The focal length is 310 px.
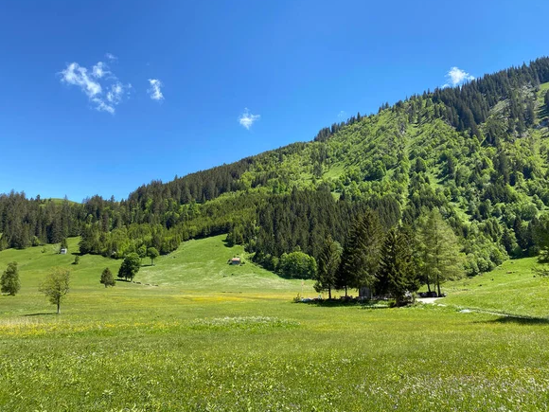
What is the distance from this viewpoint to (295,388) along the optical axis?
11687 millimetres

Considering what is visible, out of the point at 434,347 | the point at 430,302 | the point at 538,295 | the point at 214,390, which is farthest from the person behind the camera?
the point at 430,302

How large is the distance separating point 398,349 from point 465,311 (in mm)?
30910

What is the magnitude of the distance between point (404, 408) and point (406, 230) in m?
69.8

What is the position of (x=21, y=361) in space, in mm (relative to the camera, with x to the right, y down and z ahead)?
(-14495, 8922, 17722)

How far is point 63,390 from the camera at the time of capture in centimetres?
1212

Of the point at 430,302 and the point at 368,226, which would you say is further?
the point at 368,226

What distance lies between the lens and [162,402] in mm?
10641

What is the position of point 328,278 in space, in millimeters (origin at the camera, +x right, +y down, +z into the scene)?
(12850, 17333, 73063)

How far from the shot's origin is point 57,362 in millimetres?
17331

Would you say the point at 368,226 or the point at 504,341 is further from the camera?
the point at 368,226

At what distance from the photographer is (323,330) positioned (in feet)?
101

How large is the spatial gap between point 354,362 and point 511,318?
90.0 feet

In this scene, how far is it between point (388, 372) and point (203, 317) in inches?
1360

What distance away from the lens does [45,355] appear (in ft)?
64.0

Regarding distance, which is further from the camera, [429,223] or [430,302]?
[429,223]

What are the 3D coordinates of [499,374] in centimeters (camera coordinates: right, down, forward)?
(878, 660, 1209)

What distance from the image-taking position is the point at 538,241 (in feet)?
109

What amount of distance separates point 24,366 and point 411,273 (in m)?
55.4

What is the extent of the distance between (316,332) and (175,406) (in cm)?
2036

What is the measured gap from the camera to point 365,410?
9.23 meters

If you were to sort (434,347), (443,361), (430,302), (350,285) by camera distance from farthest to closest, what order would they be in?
(350,285) → (430,302) → (434,347) → (443,361)

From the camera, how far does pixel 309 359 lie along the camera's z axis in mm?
16690
